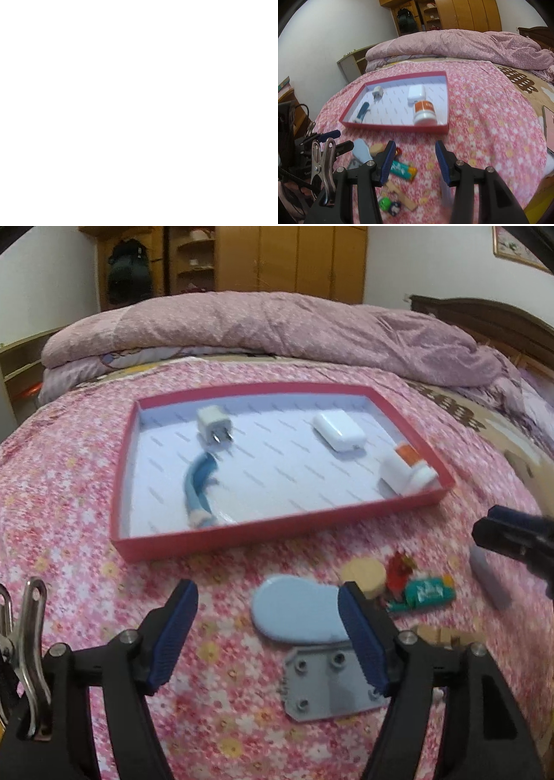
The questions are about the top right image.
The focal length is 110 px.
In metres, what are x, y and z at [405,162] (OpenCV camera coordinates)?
(-0.019, 0.079, 0.169)

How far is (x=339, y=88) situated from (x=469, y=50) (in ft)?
5.65

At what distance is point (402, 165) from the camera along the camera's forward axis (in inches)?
6.23

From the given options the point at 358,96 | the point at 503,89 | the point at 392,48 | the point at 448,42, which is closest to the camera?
the point at 503,89

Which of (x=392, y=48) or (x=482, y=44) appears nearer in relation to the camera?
(x=482, y=44)

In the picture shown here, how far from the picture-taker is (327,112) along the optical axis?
13.99 inches

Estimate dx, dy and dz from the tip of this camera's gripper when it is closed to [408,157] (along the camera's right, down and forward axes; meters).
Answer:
(-0.015, 0.035, 0.045)

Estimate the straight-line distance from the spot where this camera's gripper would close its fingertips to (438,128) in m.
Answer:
0.06

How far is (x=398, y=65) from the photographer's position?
51.0 centimetres

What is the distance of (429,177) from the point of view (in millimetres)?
144

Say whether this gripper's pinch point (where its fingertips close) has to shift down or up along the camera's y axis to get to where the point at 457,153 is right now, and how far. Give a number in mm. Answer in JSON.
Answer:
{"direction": "down", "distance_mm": 23}

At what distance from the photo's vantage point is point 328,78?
1079 millimetres

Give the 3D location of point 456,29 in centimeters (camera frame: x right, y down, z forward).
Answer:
(31.0, -66.1, 56.8)

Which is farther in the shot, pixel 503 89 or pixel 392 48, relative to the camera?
pixel 392 48

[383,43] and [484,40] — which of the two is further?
[383,43]

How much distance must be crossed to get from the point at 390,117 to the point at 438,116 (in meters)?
0.11

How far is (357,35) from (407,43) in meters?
1.62

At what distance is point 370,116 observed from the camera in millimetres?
259

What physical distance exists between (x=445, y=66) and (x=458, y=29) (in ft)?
1.62

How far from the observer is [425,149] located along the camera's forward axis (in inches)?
6.91

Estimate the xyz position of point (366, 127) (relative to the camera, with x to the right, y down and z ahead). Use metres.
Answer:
(-0.114, 0.027, 0.222)

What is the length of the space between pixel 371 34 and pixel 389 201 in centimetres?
265.9

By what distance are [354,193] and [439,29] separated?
3291 mm

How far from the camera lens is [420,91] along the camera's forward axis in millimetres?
241

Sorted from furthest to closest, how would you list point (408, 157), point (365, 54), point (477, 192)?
point (365, 54) > point (408, 157) > point (477, 192)

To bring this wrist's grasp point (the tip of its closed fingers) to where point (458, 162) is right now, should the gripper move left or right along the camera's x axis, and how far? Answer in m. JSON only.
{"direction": "right", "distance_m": 0.032}

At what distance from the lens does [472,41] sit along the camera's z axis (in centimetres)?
48.2
